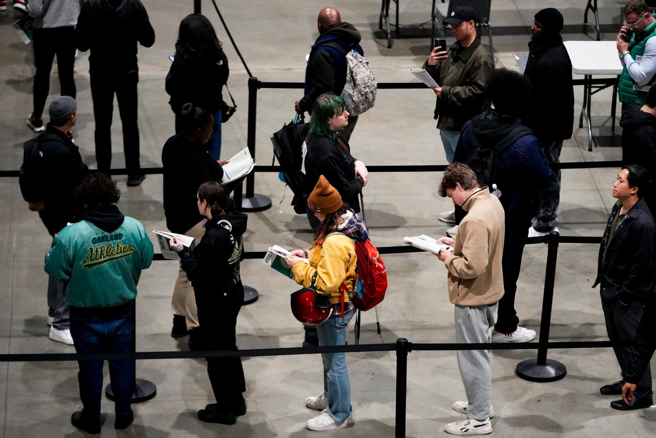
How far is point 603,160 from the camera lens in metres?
18.4

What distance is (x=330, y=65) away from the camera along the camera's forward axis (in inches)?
546

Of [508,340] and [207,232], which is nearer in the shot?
[207,232]

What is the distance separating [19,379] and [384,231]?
4.94 meters

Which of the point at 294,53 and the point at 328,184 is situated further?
the point at 294,53

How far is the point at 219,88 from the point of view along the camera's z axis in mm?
14805

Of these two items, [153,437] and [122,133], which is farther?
[122,133]

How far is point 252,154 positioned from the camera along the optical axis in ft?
52.3

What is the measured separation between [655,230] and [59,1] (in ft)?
26.6

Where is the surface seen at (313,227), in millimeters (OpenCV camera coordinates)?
(-112, 65, 12977)

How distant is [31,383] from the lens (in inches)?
452

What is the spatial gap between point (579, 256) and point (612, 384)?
364 centimetres

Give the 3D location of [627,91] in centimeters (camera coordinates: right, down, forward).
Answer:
(266, -113, 1535)

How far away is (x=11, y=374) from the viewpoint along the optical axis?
1162cm

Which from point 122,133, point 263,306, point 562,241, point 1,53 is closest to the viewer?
point 562,241

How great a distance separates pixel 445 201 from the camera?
55.0 feet

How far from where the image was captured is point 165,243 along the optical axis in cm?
1005

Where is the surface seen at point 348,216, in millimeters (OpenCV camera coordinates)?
(116, -12, 9695)

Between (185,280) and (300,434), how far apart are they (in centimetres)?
199

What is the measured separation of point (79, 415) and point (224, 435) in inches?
36.0

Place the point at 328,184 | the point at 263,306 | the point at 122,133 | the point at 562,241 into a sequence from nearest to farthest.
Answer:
the point at 328,184 → the point at 562,241 → the point at 263,306 → the point at 122,133

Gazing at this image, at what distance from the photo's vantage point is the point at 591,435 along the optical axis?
10.6 m

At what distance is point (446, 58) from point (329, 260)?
17.7 ft
